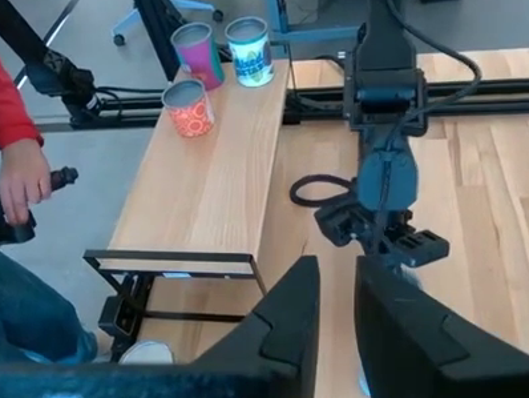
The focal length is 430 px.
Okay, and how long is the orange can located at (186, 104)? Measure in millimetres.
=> 82 mm
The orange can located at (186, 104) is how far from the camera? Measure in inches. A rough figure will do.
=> 24 in
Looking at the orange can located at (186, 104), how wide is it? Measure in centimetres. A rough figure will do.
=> 6 cm
